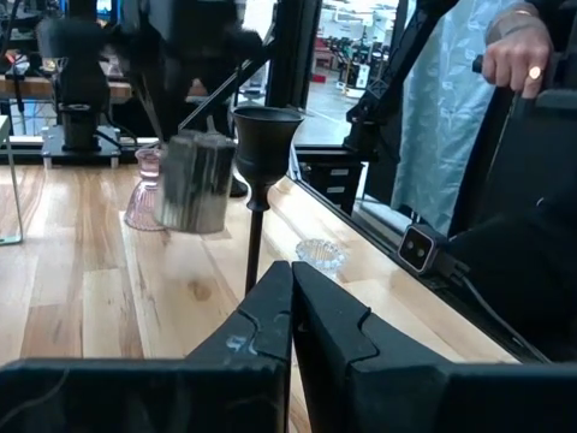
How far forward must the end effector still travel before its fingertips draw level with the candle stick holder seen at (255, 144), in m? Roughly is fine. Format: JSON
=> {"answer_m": 0.07}
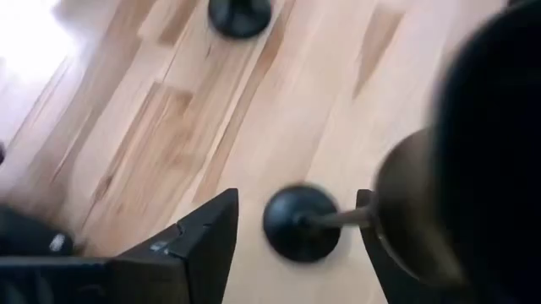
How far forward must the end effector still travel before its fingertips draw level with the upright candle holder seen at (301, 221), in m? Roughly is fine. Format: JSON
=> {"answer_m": 0.12}
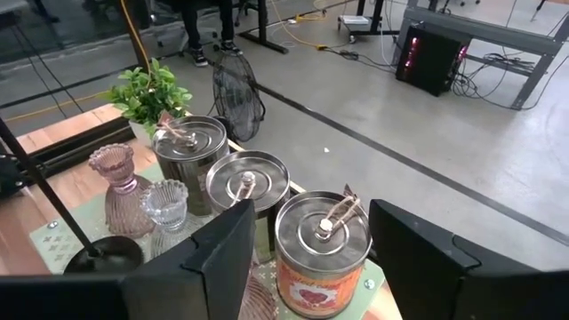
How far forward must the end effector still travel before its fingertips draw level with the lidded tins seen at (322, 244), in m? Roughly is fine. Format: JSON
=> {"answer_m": 0.08}
